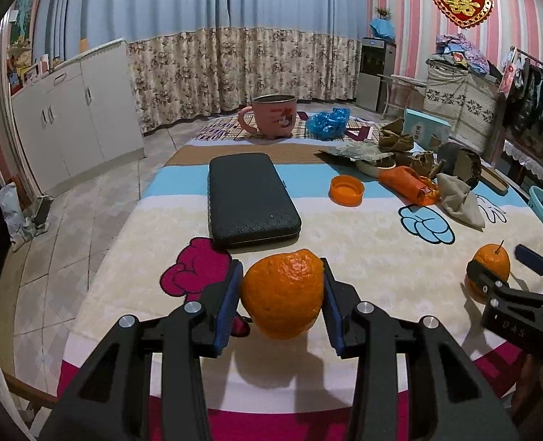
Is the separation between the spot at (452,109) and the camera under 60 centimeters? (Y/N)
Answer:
N.
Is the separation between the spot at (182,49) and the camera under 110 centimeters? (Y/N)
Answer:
N.
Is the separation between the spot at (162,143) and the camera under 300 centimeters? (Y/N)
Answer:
Y.
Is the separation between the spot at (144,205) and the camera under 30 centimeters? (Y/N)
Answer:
Y.
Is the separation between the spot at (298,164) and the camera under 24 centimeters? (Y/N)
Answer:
N.
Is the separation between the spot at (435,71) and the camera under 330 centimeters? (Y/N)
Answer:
Y.
